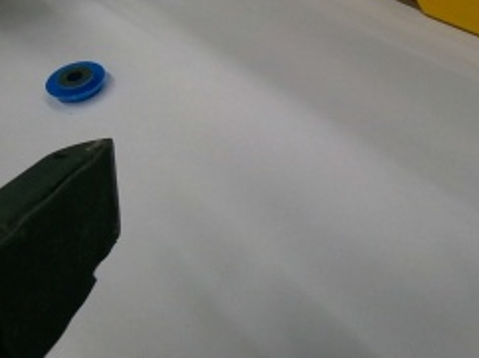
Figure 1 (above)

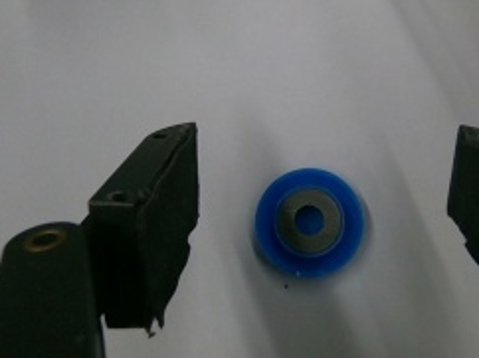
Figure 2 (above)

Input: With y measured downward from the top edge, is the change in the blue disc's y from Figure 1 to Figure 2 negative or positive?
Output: positive
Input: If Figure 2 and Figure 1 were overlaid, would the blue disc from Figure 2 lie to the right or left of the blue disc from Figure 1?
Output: right
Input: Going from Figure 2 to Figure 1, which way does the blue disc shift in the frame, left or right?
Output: left
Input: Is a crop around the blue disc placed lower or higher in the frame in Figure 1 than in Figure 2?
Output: higher
